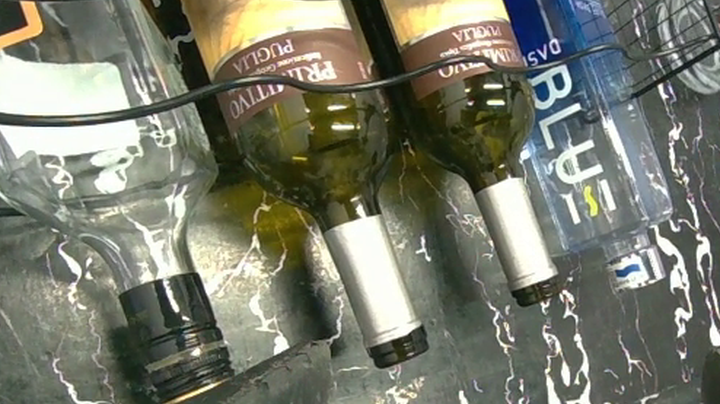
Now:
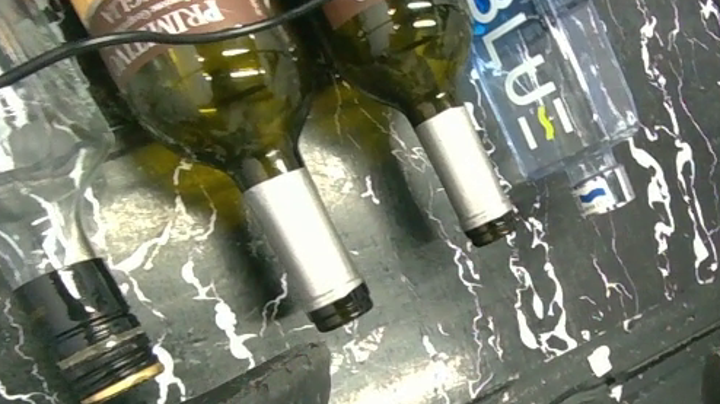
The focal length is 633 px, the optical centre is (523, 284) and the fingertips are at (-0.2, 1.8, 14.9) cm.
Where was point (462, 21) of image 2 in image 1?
[527, 104]
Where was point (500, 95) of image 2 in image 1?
[550, 174]
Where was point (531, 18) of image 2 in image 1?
[581, 109]
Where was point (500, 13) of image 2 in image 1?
[557, 102]
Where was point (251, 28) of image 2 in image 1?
[361, 86]
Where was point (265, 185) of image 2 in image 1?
[345, 227]
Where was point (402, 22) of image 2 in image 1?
[477, 99]
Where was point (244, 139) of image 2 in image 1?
[330, 184]
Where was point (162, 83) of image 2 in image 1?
[272, 128]
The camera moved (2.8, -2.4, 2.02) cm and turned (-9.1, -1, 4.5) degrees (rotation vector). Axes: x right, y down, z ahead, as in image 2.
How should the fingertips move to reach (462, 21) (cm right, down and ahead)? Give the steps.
In image 1: (527, 104)
Lens distortion: small
With the camera's turn undone = (527, 104) rotated by (9.1, 1, -4.5) degrees = (520, -11)
Shift in x = 520 − 462 = 58 px
Pixels from centre = 520 − 523 = -3 px
Depth = (focal length × move right − pixels from centre × move ahead) / shift = (633 × 2.8 − (-3) × 2.02) / 58 = (1772.4 − (-6.06)) / 58 = 1778.46 / 58 = 30.7 cm
Right of the camera ≈ -3.0 cm
Down from the camera ≈ -12.9 cm
Offset = (right, down, depth) − fingertips = (-3.0, -12.9, 30.7) − (-0.2, 1.8, 14.9) = (-2.8, -14.7, 15.8) cm
Between the fingers? no
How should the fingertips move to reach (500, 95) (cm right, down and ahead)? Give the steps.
In image 1: (550, 174)
Lens distortion: small
With the camera's turn undone = (550, 174) rotated by (9.1, 1, -4.5) degrees = (549, 64)
Shift in x = 549 − 500 = 49 px
Pixels from centre = 549 − 523 = 26 px
Depth = (focal length × move right − pixels from centre × move ahead) / shift = (633 × 2.8 − 26 × 2.02) / 49 = (1772.4 − 52.52) / 49 = 1719.88 / 49 = 35.1 cm
Right of the camera = (x − centre x) × depth / focal length = (500 − 523) × 35.1 / 633 = -1.3 cm
Down from the camera = (y − centre y) × depth / focal length = (95 − 284) × 35.1 / 633 = -10.5 cm
Offset = (right, down, depth) − fingertips = (-1.3, -10.5, 35.1) − (-0.2, 1.8, 14.9) = (-1.1, -12.3, 20.2) cm
Between the fingers? no
